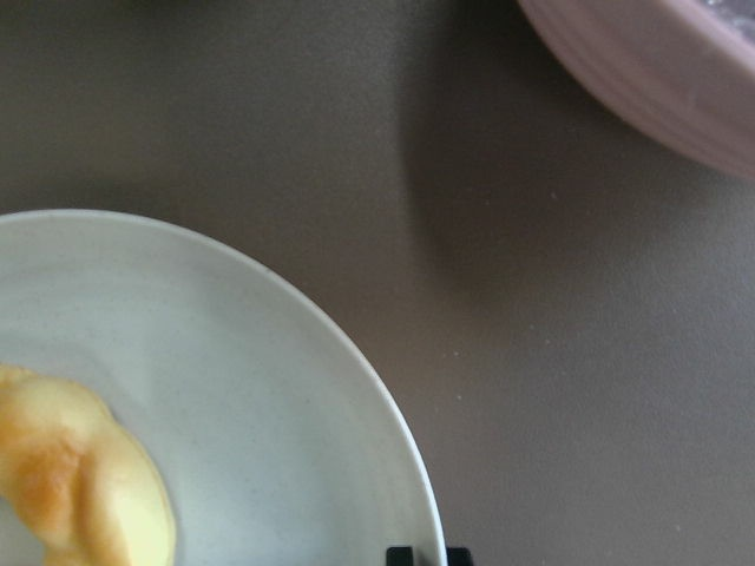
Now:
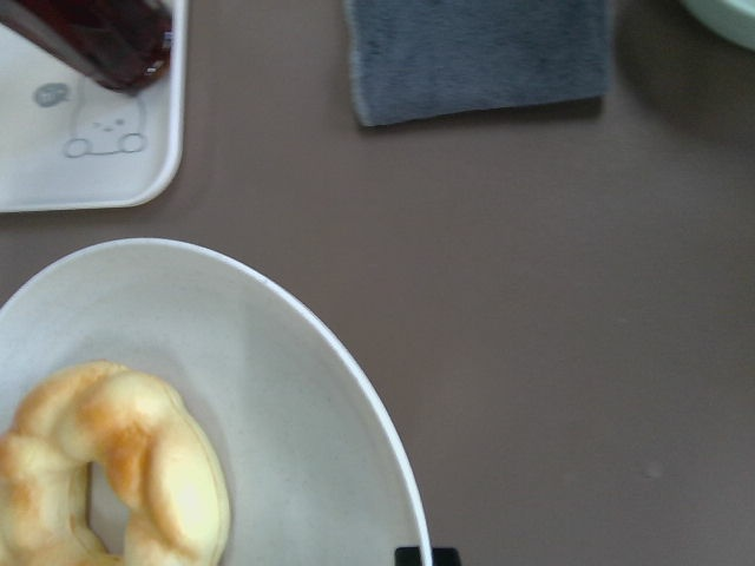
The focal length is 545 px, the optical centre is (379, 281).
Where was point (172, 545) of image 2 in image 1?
out of view
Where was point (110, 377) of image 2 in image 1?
moved
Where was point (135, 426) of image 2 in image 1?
moved
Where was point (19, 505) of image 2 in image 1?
out of view
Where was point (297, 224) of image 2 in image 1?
out of view
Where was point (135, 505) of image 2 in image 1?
moved
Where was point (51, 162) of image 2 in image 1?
out of view
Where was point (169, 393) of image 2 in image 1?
moved
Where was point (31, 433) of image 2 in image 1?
out of view
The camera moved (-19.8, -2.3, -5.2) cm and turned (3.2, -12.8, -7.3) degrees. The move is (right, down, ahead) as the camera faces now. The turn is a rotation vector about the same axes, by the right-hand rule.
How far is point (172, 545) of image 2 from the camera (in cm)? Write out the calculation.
Same point in image 1: out of view, so can't triangulate
Depth by eye ≈ 15.6 cm
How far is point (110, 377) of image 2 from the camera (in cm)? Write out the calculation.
Same point in image 1: it moved, so can't triangulate
Depth by eye ≈ 17.5 cm
